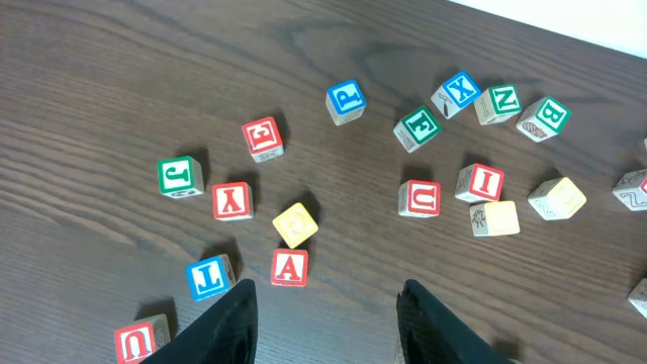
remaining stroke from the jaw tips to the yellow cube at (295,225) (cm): 17.1
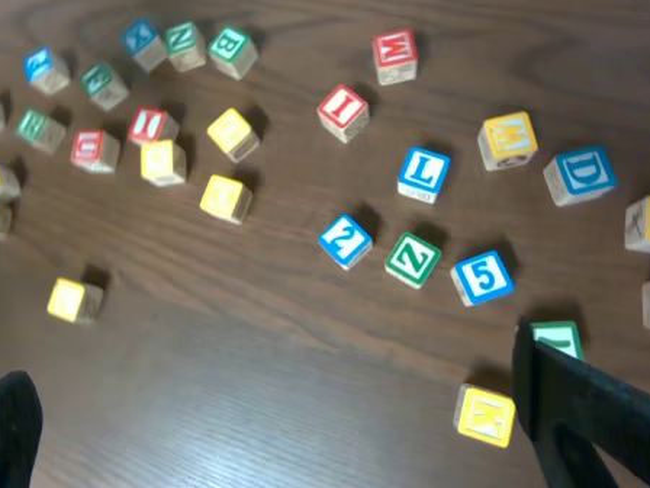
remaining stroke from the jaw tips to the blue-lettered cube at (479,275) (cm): 20.8
